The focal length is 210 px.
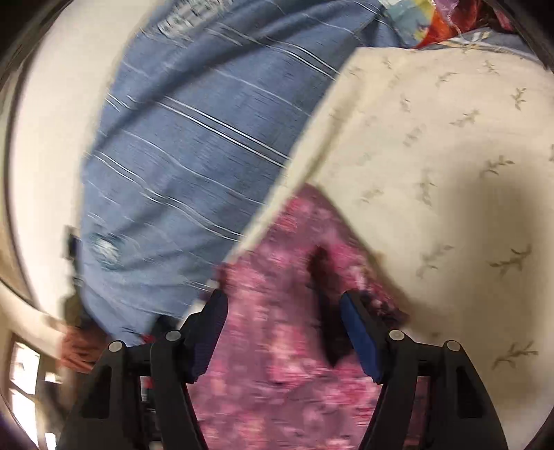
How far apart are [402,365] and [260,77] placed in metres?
0.322

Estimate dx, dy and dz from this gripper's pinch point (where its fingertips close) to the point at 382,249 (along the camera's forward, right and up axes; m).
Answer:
(0.002, 0.068, 0.027)

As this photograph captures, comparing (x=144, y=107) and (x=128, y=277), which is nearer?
(x=144, y=107)

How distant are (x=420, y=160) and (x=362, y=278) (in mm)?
96

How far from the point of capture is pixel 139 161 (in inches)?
11.69

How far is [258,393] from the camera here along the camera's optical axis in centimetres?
14.7

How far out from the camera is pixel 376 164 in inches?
6.44

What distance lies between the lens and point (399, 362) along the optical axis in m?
0.057

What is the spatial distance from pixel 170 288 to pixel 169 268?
0.058 m

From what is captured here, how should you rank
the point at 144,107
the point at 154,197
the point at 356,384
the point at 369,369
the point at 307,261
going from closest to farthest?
the point at 369,369, the point at 356,384, the point at 307,261, the point at 144,107, the point at 154,197

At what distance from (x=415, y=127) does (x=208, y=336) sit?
0.665 feet

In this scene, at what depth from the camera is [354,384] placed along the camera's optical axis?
0.094m

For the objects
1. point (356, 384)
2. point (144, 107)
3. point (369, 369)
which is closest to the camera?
point (369, 369)

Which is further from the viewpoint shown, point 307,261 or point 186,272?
point 186,272

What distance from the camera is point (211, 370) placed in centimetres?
22.4

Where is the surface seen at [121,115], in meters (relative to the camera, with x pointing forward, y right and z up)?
(0.247, -0.278, 0.208)

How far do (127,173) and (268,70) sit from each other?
11.83 inches

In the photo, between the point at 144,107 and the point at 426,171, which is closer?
the point at 426,171

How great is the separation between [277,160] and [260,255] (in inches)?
5.46

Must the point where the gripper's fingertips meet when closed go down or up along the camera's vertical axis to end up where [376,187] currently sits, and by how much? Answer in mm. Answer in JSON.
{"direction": "up", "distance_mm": 74}

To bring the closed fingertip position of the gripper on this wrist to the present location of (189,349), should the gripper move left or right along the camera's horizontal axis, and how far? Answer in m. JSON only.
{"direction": "left", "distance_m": 0.036}

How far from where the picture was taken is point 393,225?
129 mm

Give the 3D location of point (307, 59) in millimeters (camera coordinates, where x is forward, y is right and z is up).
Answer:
(214, 36, 238)

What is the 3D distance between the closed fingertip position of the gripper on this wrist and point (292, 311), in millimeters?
38

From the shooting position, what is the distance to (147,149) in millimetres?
287

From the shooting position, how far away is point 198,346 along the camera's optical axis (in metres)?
0.072

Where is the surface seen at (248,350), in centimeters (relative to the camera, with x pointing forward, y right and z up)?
(18.1, -3.1, -11.1)
